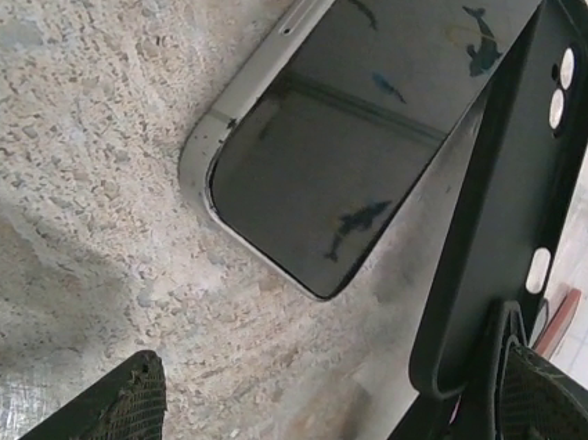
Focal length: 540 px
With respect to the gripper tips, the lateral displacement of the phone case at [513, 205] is 2.7 inches right.
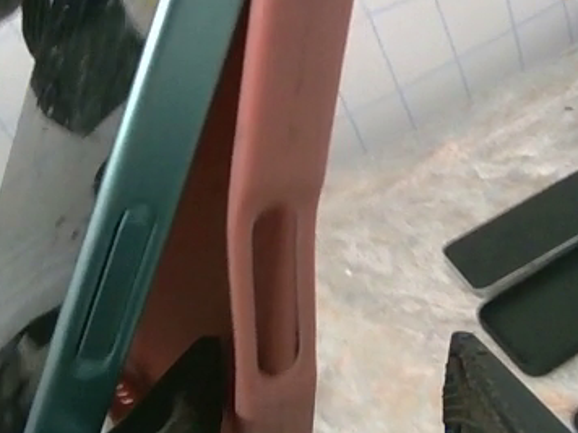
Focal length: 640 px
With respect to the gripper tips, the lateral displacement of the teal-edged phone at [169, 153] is 0.6 inches left.
